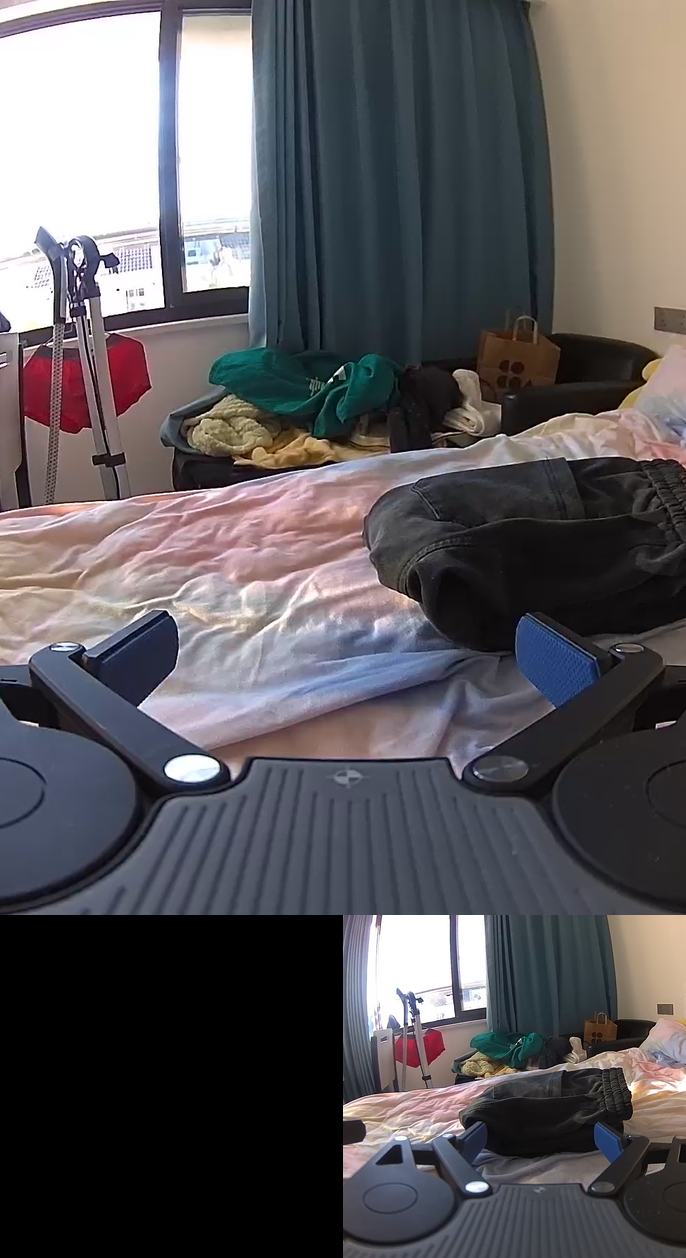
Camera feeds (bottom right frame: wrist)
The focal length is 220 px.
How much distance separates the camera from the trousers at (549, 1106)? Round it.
about 15 inches
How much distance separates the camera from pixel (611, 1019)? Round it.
about 78 inches
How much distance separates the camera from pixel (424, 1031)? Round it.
about 58 inches
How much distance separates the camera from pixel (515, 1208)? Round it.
about 2 inches
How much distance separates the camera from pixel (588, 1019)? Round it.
about 76 inches
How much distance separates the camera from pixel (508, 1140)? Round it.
about 15 inches
